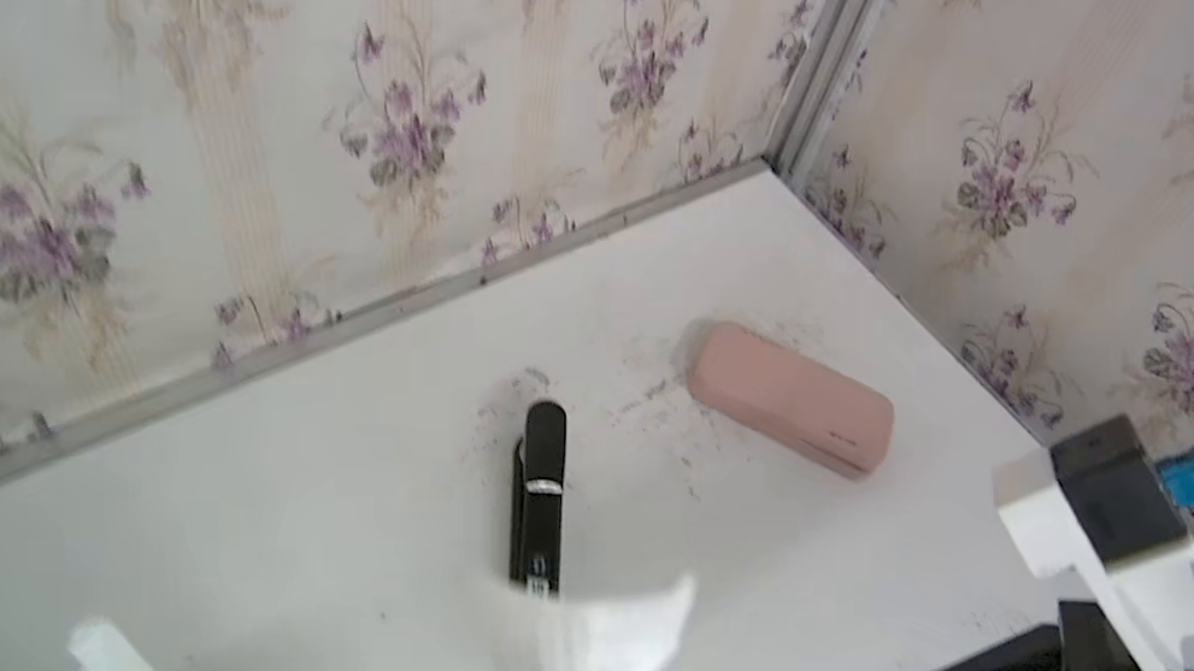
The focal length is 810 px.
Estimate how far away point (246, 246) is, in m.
0.558
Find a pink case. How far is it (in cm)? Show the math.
Position in the image: (759, 381)
Opposite edges: (699, 353), (888, 447)
Size in pixels = sqrt((888 - 699)**2 + (447 - 353)**2) = 211 px
True size ~ 16.4 cm
Depth = focal length * true size / size in pixels = 810 * 16.4 / 211 = 63.0 cm
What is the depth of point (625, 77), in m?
0.681
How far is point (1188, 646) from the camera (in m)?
0.266
